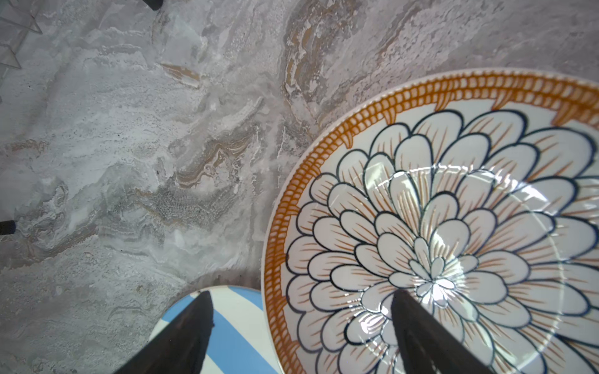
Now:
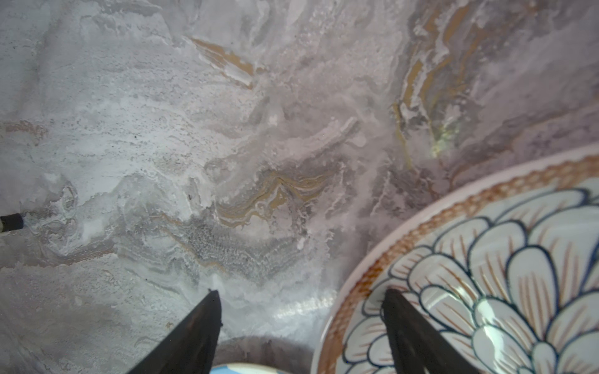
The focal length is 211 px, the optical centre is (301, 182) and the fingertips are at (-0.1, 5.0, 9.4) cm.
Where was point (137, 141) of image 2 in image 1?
[120, 138]
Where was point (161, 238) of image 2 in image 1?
[135, 211]
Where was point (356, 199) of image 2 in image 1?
[267, 148]
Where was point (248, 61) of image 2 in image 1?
[196, 72]
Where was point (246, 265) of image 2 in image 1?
[199, 215]
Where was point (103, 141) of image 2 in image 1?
[94, 143]
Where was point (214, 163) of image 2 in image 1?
[175, 143]
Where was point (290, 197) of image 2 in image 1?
[227, 156]
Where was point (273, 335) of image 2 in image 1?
[221, 269]
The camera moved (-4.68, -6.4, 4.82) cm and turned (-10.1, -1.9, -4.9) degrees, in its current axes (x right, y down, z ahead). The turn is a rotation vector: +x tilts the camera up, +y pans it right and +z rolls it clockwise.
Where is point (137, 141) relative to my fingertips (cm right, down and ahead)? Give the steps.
Match in image 1: (120, 138)
Lens distortion: small
With the camera's turn undone = (120, 138) rotated by (10.1, 1.9, 4.9) degrees = (128, 83)
Parallax in y = 83 - 141 = -58 px
Pixels from centre = 83 - 182 = -99 px
Depth = (focal length · move down - pixels from centre · move ahead) / parallax = (211 · (-6.4) - (-99) · 4.82) / (-58) = (-1350.4 - (-477.18)) / (-58) = -873.22 / (-58) = 15.1 cm
Right of the camera = (x - centre x) · depth / focal length = (137 - 301) · 15.1 / 211 = -11.7 cm
Down from the camera = (y - centre y) · depth / focal length = (141 - 182) · 15.1 / 211 = -2.9 cm
From the fingertips = (right, down, depth) - fingertips = (-11.7, -2.9, 15.1) - (-0.1, 5.0, 9.4) = (-11.6, -7.9, 5.7) cm
Between the fingers? no
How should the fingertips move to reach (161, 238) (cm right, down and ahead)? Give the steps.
Match in image 1: (135, 211)
Lens distortion: small
With the camera's turn undone = (135, 211) rotated by (10.1, 1.9, 4.9) degrees = (146, 160)
Parallax in y = 160 - 238 = -78 px
Pixels from centre = 160 - 182 = -22 px
Depth = (focal length · move down - pixels from centre · move ahead) / parallax = (211 · (-6.4) - (-22) · 4.82) / (-78) = (-1350.4 - (-106.04)) / (-78) = -1244.36 / (-78) = 16.0 cm
Right of the camera ≈ -10.7 cm
Down from the camera ≈ 4.0 cm
From the fingertips = (right, down, depth) - fingertips = (-10.7, 4.0, 16.0) - (-0.1, 5.0, 9.4) = (-10.6, -1.0, 6.6) cm
Between the fingers? no
